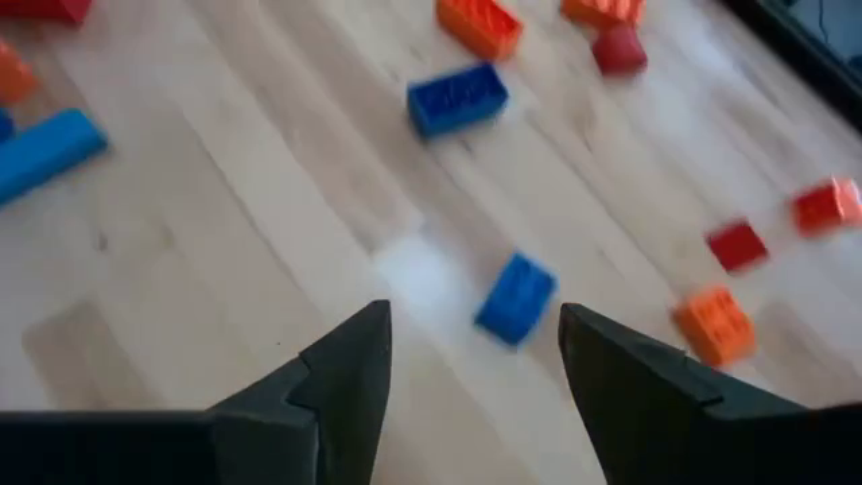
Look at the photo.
Does moving the blue brick @ column 58, row 143 a short way to the right in the image take it farther from the blue block @ column 459, row 99? -> no
Numbering the items starting from the image's left edge, which gets number 1, the blue block @ column 459, row 99 or the blue brick @ column 58, row 143? -> the blue brick
